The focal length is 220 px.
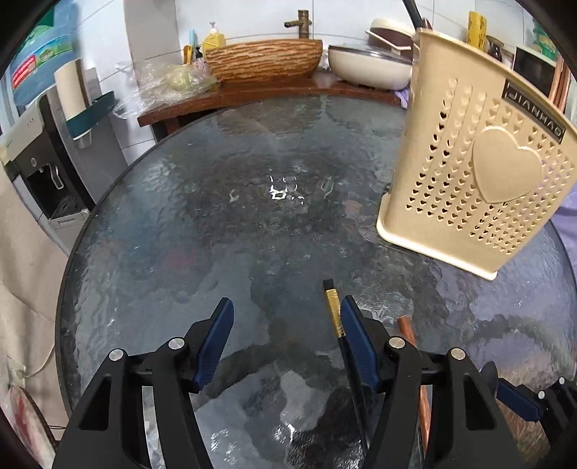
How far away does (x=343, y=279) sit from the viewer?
15.3 cm

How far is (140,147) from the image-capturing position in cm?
62.6

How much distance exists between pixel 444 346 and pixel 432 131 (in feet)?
0.456

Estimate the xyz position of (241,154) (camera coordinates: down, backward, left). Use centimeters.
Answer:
(-11.3, -26.4, 5.9)

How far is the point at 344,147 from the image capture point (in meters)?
0.270

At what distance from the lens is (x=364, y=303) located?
141 mm

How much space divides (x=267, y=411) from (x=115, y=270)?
0.176m

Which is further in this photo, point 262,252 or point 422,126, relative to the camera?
point 262,252

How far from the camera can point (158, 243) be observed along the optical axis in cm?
17.8

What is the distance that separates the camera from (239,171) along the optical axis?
0.239m

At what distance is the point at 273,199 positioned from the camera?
20.7cm

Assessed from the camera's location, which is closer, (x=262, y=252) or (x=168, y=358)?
(x=168, y=358)

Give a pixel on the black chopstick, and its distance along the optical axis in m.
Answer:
[334,310], 0.136 m

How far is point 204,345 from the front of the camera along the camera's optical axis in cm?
7.7

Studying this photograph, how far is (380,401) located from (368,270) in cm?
9.4

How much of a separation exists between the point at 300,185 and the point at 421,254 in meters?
0.132

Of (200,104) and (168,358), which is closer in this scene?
(168,358)

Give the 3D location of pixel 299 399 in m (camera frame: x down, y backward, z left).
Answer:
(0.090, -0.105, -0.007)
